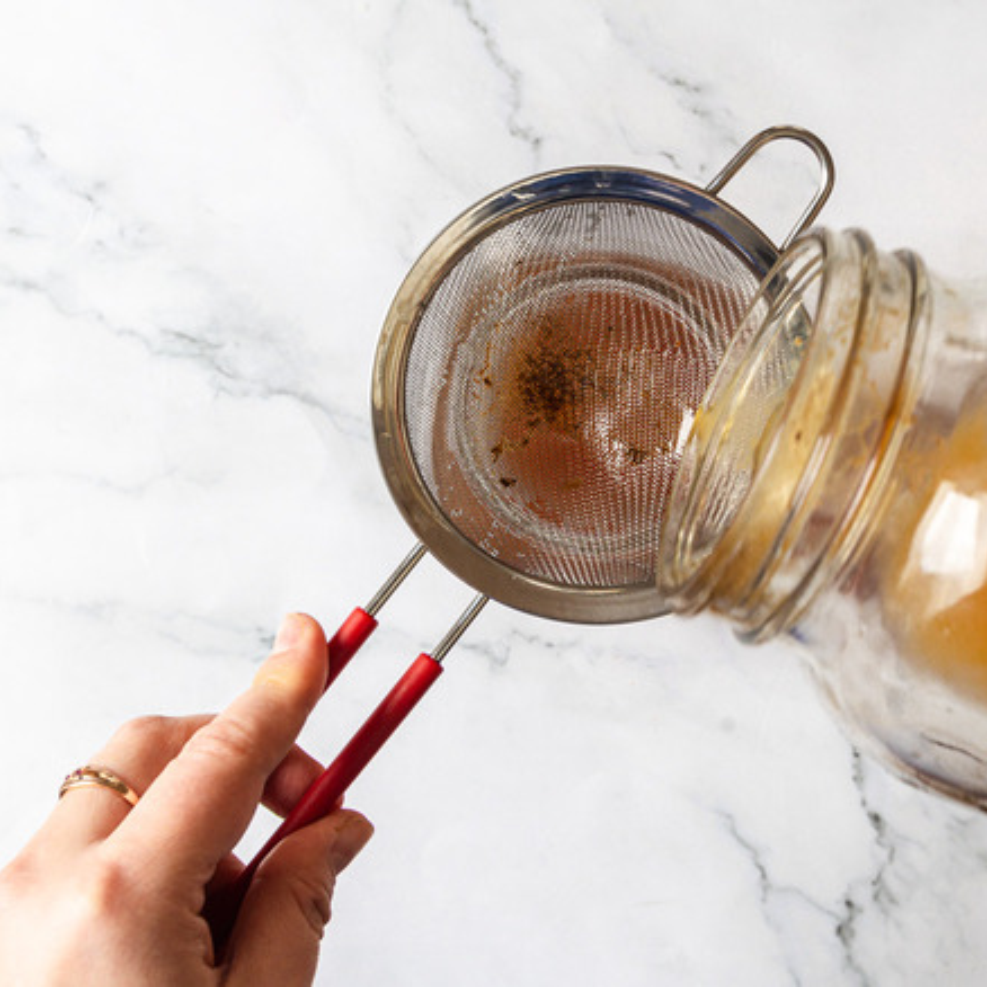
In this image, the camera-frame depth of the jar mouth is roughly 249 mm.
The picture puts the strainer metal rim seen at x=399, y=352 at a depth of 355 mm.
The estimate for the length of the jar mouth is 70 mm.
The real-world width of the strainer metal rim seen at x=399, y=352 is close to 107 mm.
